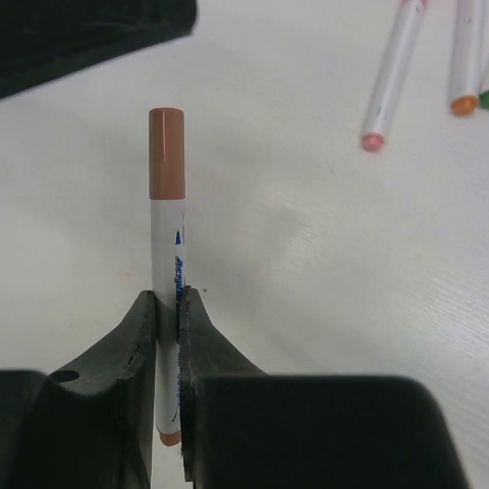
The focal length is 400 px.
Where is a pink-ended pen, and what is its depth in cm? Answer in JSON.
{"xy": [399, 50], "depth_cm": 24.0}
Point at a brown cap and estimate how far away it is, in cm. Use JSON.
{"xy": [166, 121], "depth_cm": 13.3}
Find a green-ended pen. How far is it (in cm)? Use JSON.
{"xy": [487, 92], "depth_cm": 22.1}
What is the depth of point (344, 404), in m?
0.032
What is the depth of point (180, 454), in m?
0.061
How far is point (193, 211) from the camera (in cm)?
27.8
